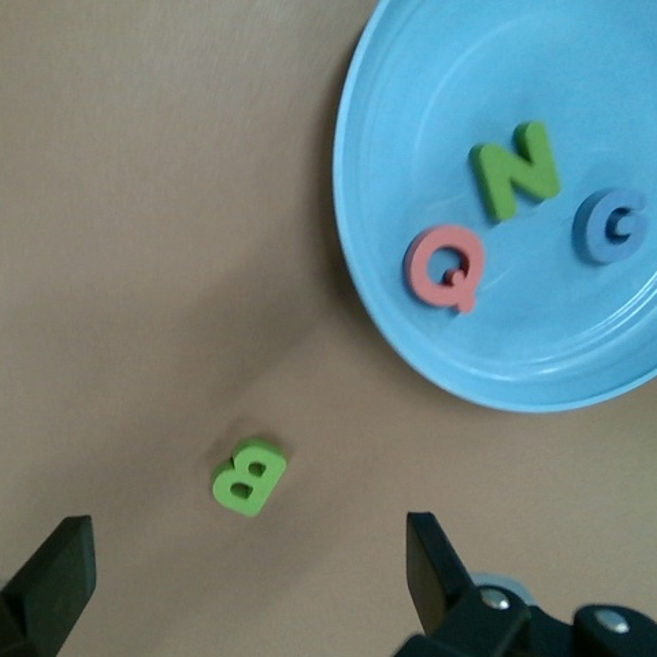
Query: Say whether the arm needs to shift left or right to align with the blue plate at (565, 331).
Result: right
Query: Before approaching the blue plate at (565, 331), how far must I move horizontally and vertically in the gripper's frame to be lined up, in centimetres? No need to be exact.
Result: 14cm right, 5cm up
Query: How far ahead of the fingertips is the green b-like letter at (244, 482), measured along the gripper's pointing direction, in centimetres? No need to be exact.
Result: 6cm
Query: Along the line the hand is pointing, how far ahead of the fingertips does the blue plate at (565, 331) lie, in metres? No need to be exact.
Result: 0.08m
